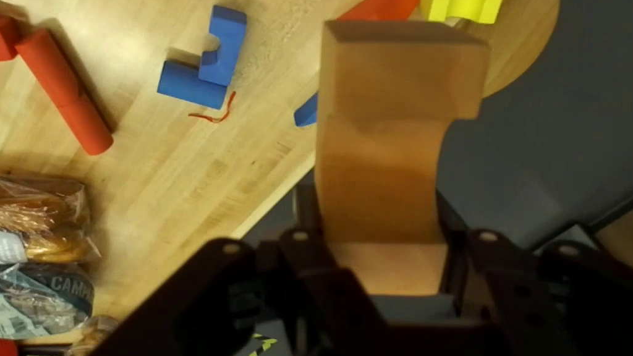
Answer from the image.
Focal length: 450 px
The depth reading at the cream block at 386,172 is 5.5 in.
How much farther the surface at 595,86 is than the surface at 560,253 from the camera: 22.0 in.
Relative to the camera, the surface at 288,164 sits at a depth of 25.3 in.
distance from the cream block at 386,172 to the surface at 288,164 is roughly 20.0 in
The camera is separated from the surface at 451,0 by 19.4 in.
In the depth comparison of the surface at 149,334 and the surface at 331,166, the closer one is the surface at 149,334.
